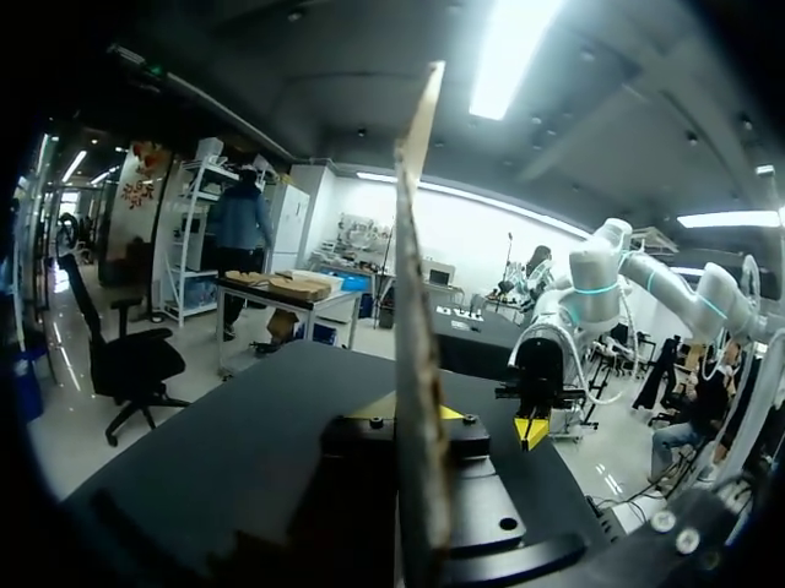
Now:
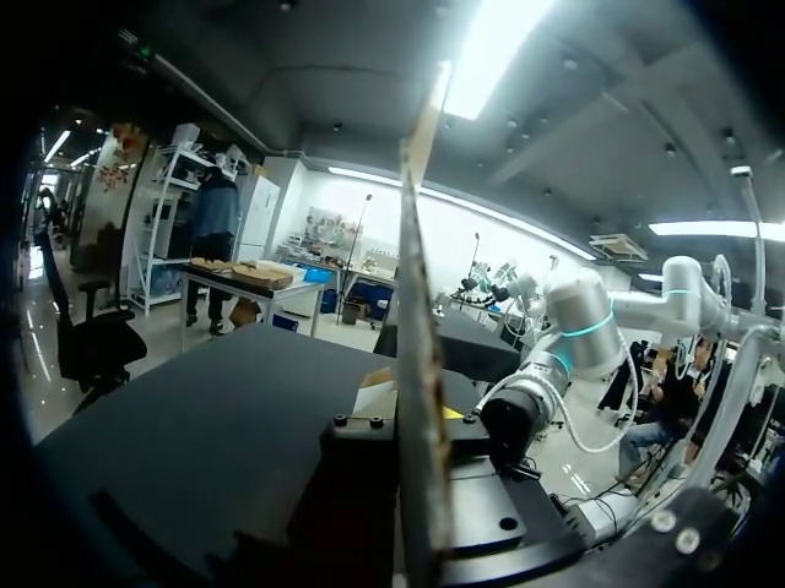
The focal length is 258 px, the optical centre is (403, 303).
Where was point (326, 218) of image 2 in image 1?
[358, 223]
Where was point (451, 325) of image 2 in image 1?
[488, 329]
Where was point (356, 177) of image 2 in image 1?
[385, 181]
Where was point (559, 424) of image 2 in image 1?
[595, 425]
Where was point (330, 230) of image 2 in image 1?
[363, 235]
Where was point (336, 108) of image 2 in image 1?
[359, 114]
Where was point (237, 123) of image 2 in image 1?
[260, 133]
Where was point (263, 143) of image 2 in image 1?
[288, 152]
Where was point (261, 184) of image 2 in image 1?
[291, 193]
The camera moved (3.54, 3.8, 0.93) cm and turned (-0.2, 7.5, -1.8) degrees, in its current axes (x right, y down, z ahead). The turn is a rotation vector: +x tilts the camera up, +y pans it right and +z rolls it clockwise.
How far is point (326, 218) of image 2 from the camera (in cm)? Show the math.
Match in image 1: (358, 223)
Lens distortion: small
With the camera's turn undone = (358, 223) rotated by (0.2, -7.5, 1.8) degrees = (325, 217)
Parallax in x = 325 - 326 = -1 px, too small to triangulate
Depth by eye ≈ 456.4 cm
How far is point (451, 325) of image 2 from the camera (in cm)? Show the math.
Match in image 1: (488, 329)
Lens distortion: small
With the camera's turn undone = (488, 329) rotated by (0.2, -7.5, 1.8) degrees = (451, 329)
Parallax in y = 329 - 325 = 4 px, too small to triangulate
Depth by eye ≈ 152.6 cm
